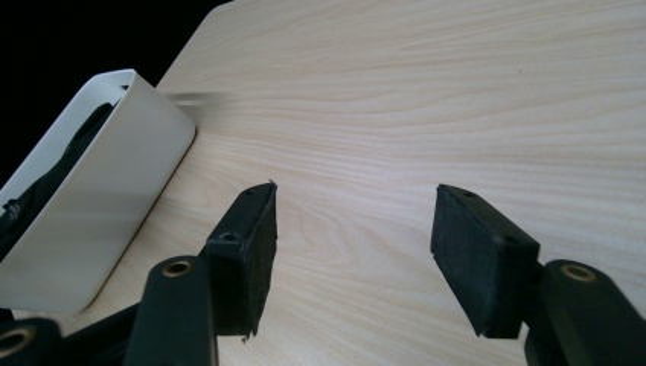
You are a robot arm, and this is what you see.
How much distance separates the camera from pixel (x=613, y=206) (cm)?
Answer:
about 15.6 cm
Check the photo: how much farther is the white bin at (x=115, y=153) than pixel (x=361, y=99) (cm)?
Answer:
about 5.3 cm
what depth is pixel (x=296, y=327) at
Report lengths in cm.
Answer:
about 21.6 cm
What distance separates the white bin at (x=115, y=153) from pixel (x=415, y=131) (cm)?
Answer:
about 29.9 cm
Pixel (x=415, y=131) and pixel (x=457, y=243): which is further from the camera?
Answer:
pixel (x=415, y=131)
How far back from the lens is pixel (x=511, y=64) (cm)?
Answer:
about 22.4 cm
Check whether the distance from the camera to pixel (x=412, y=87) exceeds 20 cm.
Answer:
yes
